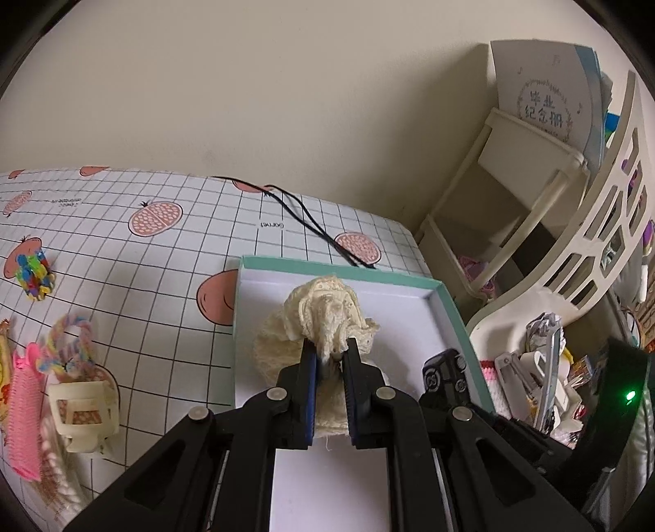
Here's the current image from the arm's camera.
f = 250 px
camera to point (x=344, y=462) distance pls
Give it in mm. About 147 millimetres.
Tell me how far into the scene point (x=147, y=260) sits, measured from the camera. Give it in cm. Around 19.9 centimetres.
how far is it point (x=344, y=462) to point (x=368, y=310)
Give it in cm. Straight line: 14.8 centimetres.
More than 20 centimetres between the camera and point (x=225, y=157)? yes
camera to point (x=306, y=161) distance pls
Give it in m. Point (x=306, y=161) sits about 0.395 metres away.
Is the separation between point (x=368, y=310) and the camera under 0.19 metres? no
